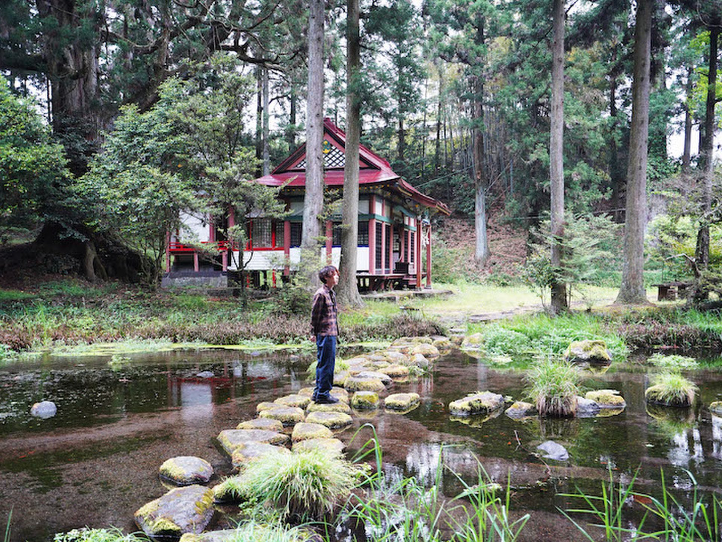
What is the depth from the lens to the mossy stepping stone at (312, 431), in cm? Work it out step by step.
Edges: (291, 437), (332, 432)
Actual span parallel to the image plane ≈ 34.3 cm
Span in the image = √((332 − 291)² + (437 − 432)²) = 41 px
Focal length ≈ 470 px
Distance = focal length × actual span ÷ span in the image = 470 × 34.3 ÷ 41 = 393.2 cm
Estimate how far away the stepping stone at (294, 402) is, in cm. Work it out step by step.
Edges: (276, 398), (308, 404)
Actual span parallel to the image plane ≈ 33.1 cm
Span in the image = √((308 − 276)² + (404 − 398)²) = 33 px
Distance = focal length × actual span ÷ span in the image = 470 × 33.1 ÷ 33 = 471.4 cm
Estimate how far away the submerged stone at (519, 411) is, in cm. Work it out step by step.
Edges: (505, 414), (535, 406)
Actual span parallel to the image plane ≈ 30.4 cm
Span in the image = √((535 − 505)² + (414 − 406)²) = 31 px
Distance = focal length × actual span ÷ span in the image = 470 × 30.4 ÷ 31 = 460.9 cm
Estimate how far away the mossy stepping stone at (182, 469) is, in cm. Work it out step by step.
Edges: (158, 473), (213, 468)
Actual span parallel to the image plane ≈ 36.1 cm
Span in the image = √((213 − 158)² + (473 − 468)²) = 55 px
Distance = focal length × actual span ÷ span in the image = 470 × 36.1 ÷ 55 = 308.5 cm
